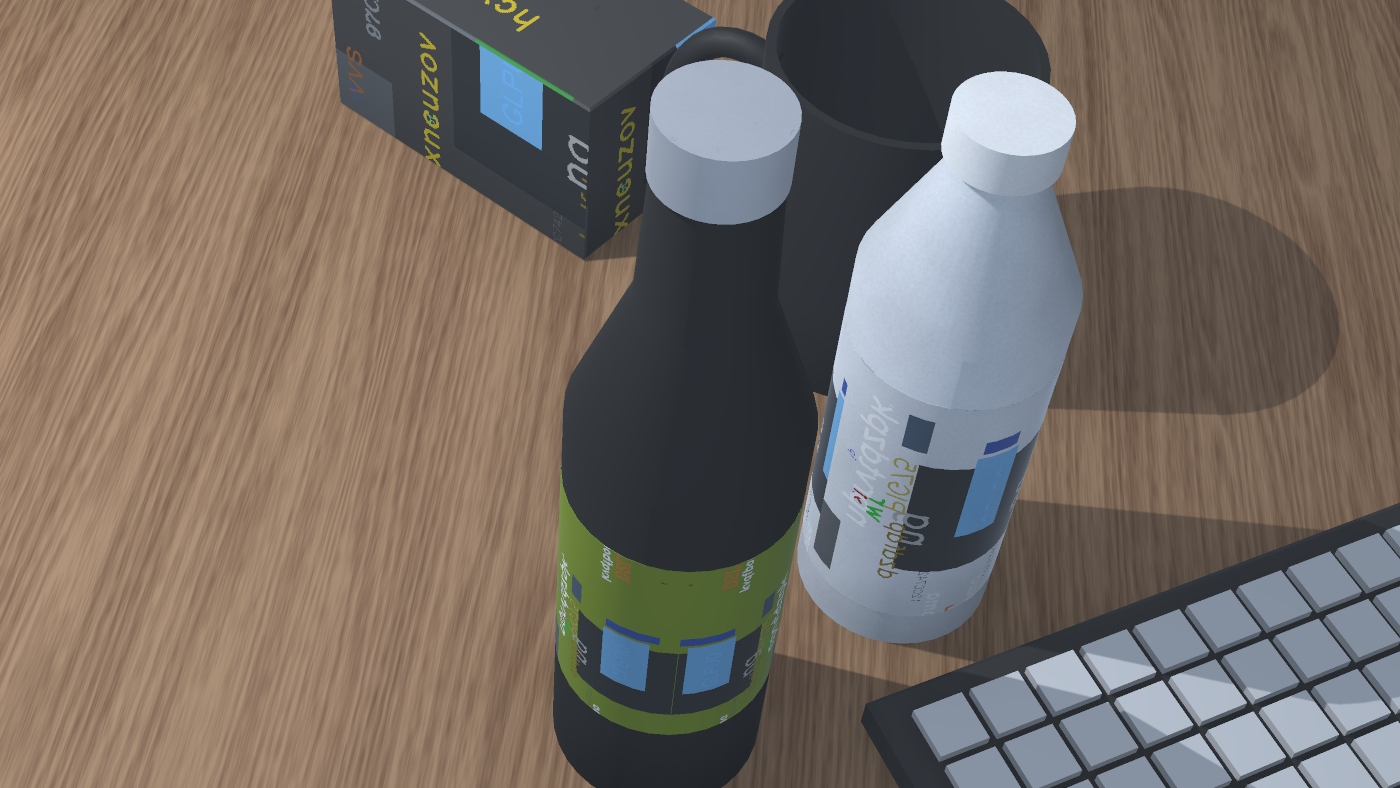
| the box seen at column 520, row 97 vs the bottle seen at column 944, row 370 closest | bottle |
| camera-to-spot at column 508, row 483 distance (m) | 0.595 |
| the spot at column 1254, row 564 depth from viewpoint (m) | 0.579 |
| distance camera to the spot at column 466, row 63 (m) | 0.636 |
